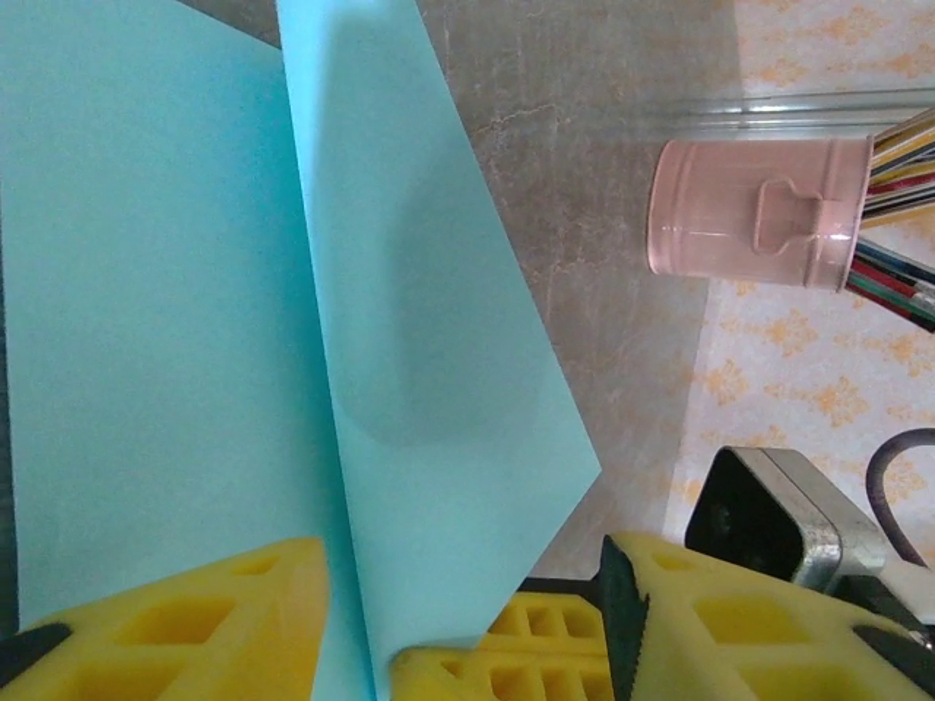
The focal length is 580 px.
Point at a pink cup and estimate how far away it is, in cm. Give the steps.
Position in the image: (741, 211)
Edge pixels: (751, 280), (764, 140)
Size in pixels = √((764 − 751)² + (280 − 140)²) = 141 px
Real size ≈ 8.5 cm
Distance from the camera = focal length × real size ÷ size in pixels = 580 × 8.5 ÷ 141 = 35.0 cm
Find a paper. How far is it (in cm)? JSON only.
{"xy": [170, 408], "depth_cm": 10.1}
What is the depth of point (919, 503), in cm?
60.3
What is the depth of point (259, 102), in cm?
10.6
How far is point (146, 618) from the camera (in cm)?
6.8
